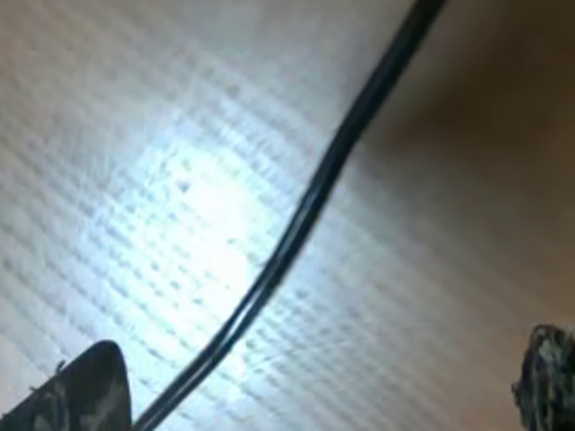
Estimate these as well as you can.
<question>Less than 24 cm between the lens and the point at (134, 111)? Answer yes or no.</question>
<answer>Yes.</answer>
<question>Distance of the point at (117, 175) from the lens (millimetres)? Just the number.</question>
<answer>160</answer>
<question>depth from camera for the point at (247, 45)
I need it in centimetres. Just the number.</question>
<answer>14.3</answer>
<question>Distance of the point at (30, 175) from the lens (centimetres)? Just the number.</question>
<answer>16.6</answer>
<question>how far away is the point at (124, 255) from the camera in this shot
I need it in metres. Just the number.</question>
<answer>0.166</answer>
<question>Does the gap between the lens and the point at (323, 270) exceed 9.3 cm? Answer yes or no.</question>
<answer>Yes.</answer>
